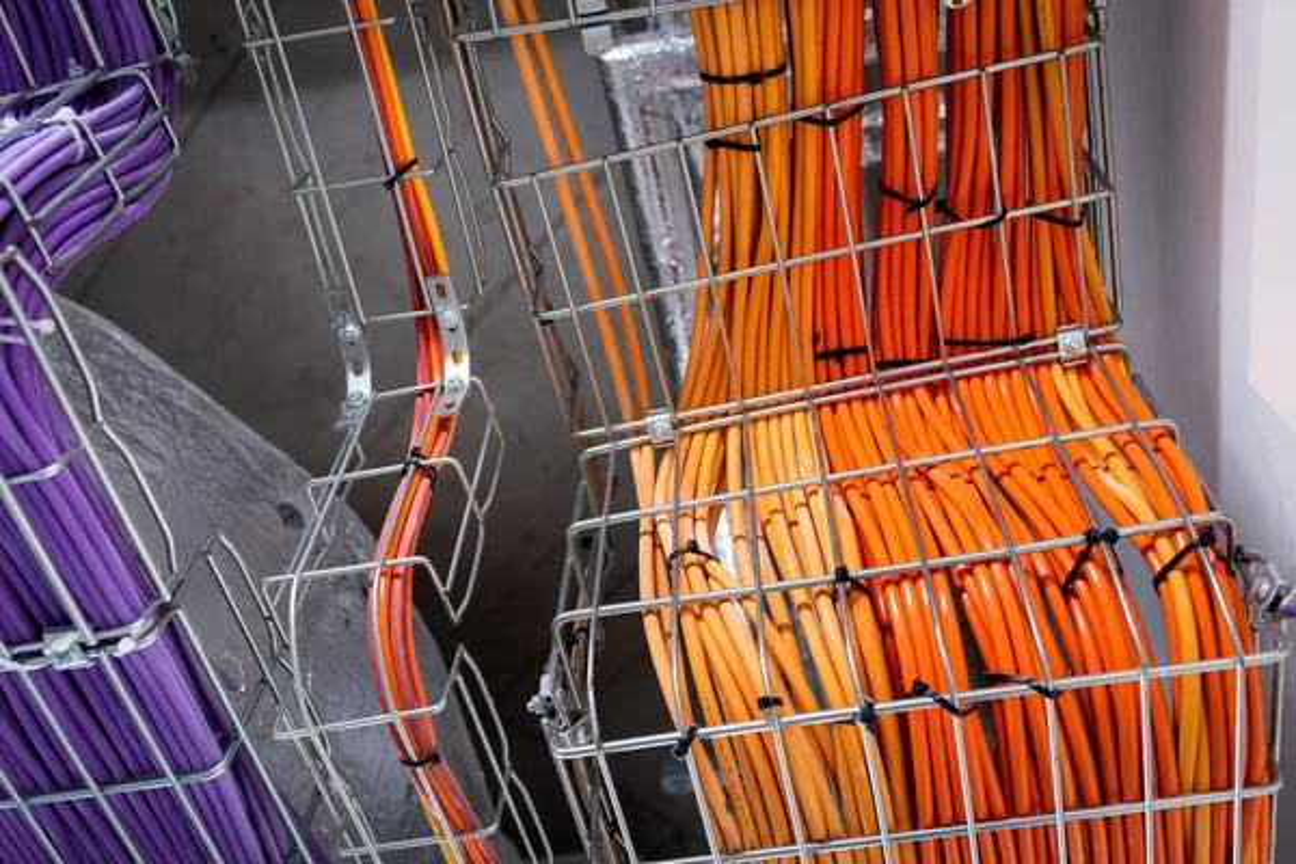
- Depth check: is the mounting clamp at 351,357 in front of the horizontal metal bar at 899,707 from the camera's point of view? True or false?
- False
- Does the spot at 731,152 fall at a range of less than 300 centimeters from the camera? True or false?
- True
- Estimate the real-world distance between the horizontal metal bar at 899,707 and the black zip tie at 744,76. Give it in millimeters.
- 375 millimeters
